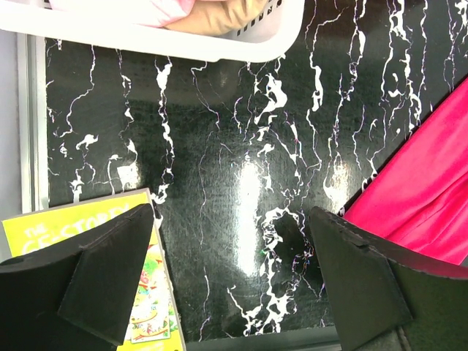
**Question:** In gripper-forward terms, how far away is the red t-shirt @ (x=424, y=198) from the tips? Roughly is fine.
**Answer:** 14 centimeters.

**Question:** Left/right offset of the red t-shirt @ (x=424, y=198) with respect to the end effector? Roughly is fine.
**Answer:** 25 centimeters right.

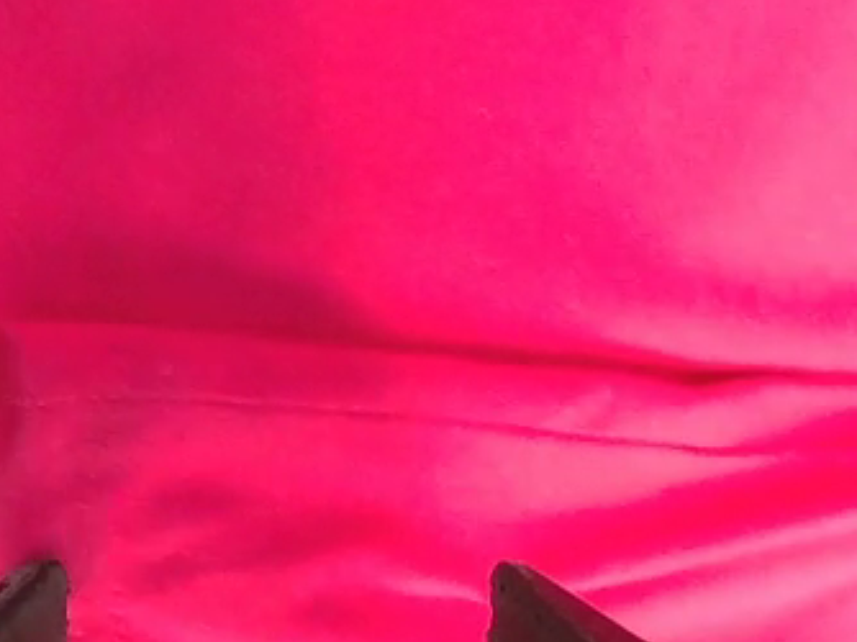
**Question:** In gripper-forward terms, how far away is the red t-shirt @ (x=478, y=139) from the tips? Roughly is fine.
**Answer:** 5 centimeters.

**Question:** Left/right offset of the red t-shirt @ (x=478, y=139) with respect to the end effector? Roughly is fine.
**Answer:** 3 centimeters right.

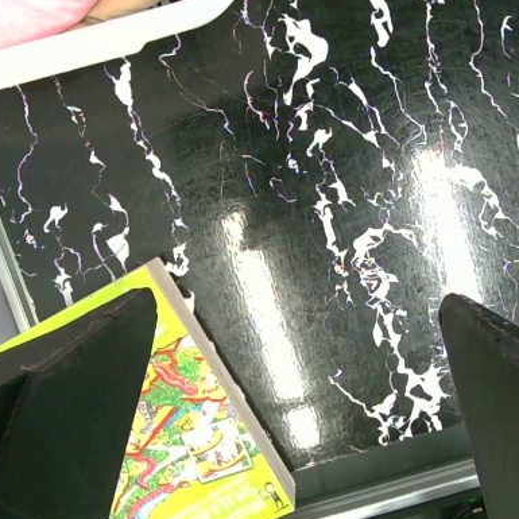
**Question:** In gripper-forward terms, how far away is the book @ (x=196, y=450) from the tips? Roughly is fine.
**Answer:** 4 centimeters.

**Question:** Left/right offset of the book @ (x=196, y=450) with respect to the end effector? Roughly is fine.
**Answer:** 7 centimeters left.

